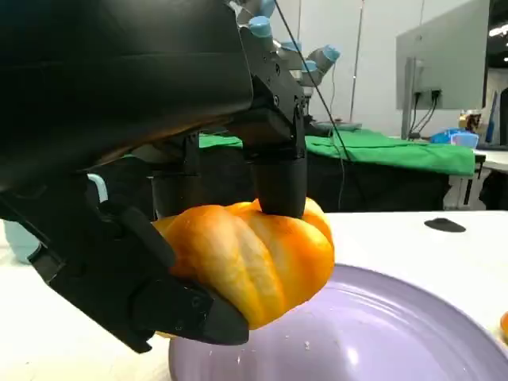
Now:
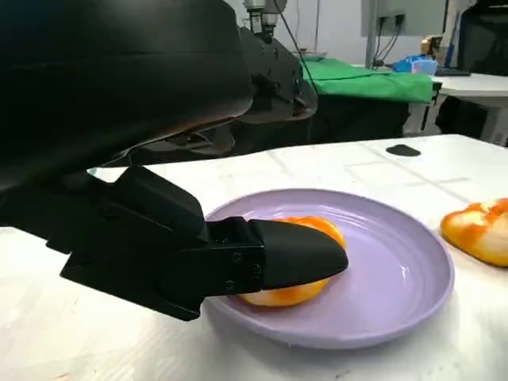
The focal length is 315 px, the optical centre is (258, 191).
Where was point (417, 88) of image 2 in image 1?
[458, 159]
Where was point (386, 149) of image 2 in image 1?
[425, 222]
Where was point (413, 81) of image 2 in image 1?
[453, 152]
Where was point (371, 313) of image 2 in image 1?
out of view
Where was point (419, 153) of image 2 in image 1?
[463, 229]
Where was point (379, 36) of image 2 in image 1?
[415, 110]
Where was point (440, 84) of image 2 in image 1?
[483, 157]
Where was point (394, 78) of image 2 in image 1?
[431, 149]
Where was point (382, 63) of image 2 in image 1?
[418, 136]
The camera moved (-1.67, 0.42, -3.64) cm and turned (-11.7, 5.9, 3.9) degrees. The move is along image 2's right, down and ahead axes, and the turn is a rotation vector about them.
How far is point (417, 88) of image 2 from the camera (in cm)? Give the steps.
Match in image 1: (458, 159)
Lens distortion: small
With the camera's turn undone = (458, 159) rotated by (11.7, -5.9, -3.9) degrees = (418, 83)
Shift in y = 83 − 88 = -5 px, too small to triangulate
Estimated depth ≈ 81.3 cm
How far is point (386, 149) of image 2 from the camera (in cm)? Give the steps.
Match in image 1: (425, 222)
Lens distortion: small
With the camera's turn undone = (425, 222) rotated by (11.7, -5.9, -3.9) degrees = (386, 148)
Shift in y = 148 − 149 = -1 px, too small to triangulate
Estimated depth ≈ 57.1 cm
